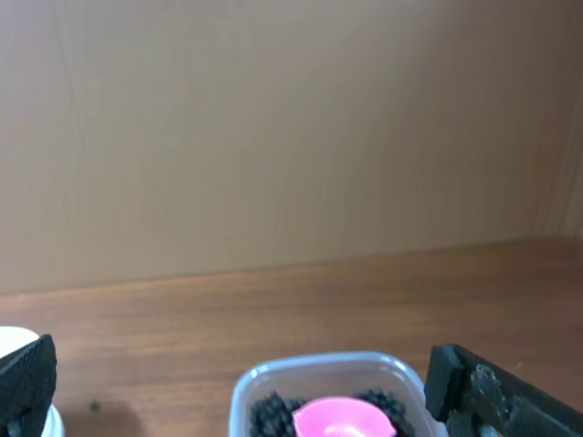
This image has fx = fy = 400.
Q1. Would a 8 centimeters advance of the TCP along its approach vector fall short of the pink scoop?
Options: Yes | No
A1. Yes

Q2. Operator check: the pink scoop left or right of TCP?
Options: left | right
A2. right

